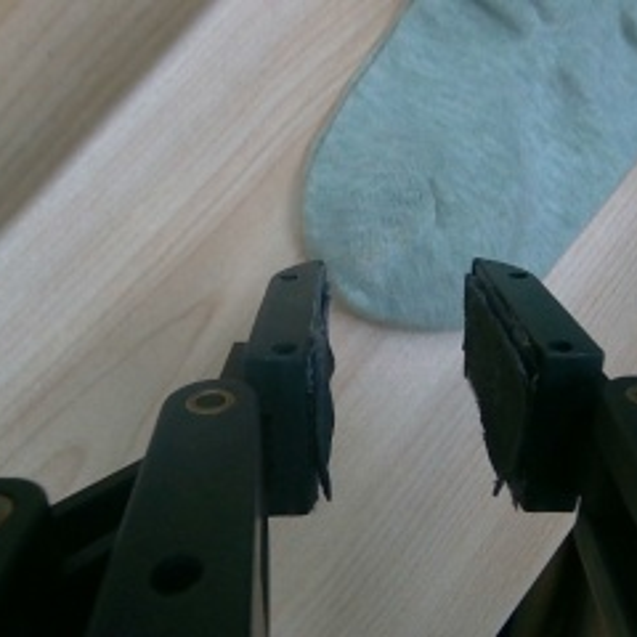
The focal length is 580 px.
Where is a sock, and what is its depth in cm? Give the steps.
Pixel: (484, 139)
Edge pixels: (385, 42), (602, 200)
Size in pixels = √((602 − 385)² + (200 − 42)²) = 268 px
Physical size ≈ 8.1 cm
Depth = focal length × physical size / size in pixels = 580 × 8.1 / 268 = 17.5 cm
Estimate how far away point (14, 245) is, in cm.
13.8
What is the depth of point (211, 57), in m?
0.149
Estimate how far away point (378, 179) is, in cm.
16.0
